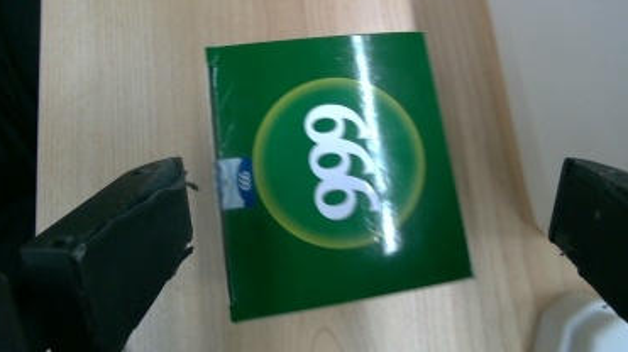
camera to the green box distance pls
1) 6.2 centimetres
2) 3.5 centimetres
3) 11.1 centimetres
3
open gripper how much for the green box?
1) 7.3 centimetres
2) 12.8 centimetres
1
